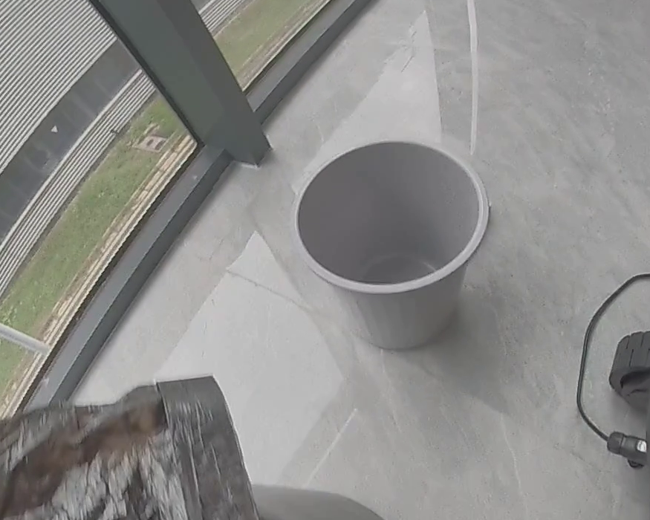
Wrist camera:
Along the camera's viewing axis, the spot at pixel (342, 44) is 113.9 centimetres out.
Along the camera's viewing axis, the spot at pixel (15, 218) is 59.5 centimetres out.
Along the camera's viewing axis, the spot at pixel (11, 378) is 63.6 centimetres out.
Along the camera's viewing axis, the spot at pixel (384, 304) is 45.0 centimetres out.
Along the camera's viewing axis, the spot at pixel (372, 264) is 67.9 centimetres out.
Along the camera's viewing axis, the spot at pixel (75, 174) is 68.9 centimetres out.
